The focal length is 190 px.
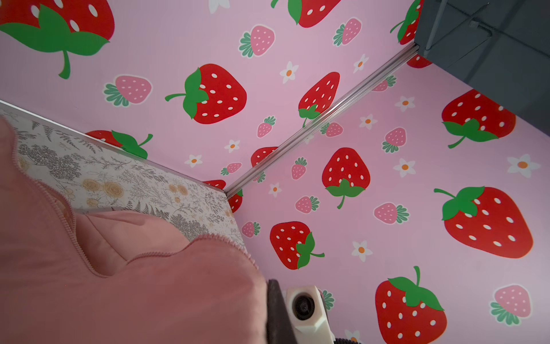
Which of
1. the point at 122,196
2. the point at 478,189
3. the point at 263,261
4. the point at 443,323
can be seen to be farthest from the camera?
the point at 263,261

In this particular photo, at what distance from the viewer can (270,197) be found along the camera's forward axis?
848 mm

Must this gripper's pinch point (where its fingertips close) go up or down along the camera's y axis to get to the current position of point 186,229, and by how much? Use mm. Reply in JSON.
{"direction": "down", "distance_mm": 78}

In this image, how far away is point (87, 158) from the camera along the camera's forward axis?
41.2cm

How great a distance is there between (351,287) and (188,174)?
0.681 metres

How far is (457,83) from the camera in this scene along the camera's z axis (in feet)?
2.134

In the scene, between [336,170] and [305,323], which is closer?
[305,323]

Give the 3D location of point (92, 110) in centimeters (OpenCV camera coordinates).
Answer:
(-39.0, -14.7, 43.2)

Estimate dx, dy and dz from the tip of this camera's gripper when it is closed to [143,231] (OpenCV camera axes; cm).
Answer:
(-22.5, 3.5, 25.7)

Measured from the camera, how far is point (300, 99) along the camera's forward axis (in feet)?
2.305

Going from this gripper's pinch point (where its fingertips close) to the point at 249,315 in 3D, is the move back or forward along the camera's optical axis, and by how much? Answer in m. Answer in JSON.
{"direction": "back", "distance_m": 0.021}

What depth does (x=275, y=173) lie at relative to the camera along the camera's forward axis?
0.868 meters

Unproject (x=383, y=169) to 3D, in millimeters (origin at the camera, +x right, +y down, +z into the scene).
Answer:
(412, -36, 679)

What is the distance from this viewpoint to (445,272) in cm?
54.5

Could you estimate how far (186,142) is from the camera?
616mm

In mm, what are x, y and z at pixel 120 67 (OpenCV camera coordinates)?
(-303, -219, 400)

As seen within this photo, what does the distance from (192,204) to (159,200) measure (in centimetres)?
12.1

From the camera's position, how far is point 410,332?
54.5 centimetres

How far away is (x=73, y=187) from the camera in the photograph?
36.1cm

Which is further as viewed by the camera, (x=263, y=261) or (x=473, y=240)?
(x=263, y=261)

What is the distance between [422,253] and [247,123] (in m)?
0.670

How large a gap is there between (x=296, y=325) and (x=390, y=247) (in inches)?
26.99

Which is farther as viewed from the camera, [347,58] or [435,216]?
[347,58]

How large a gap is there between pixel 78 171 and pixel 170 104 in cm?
24.0

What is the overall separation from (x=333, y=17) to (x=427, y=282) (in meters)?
0.746

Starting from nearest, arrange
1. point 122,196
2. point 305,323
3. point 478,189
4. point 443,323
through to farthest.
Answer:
1. point 305,323
2. point 122,196
3. point 443,323
4. point 478,189

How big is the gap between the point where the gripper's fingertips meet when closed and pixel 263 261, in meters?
0.739
